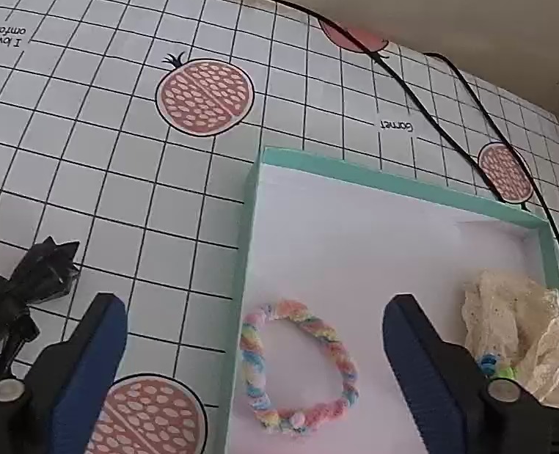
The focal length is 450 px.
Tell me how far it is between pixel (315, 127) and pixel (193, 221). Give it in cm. 11.2 cm
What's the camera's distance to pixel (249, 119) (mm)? 289 mm
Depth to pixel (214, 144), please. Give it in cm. 27.3 cm
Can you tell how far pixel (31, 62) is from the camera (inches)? 10.0 in
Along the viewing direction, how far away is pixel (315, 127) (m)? 0.303 m
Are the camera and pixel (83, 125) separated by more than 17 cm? Yes
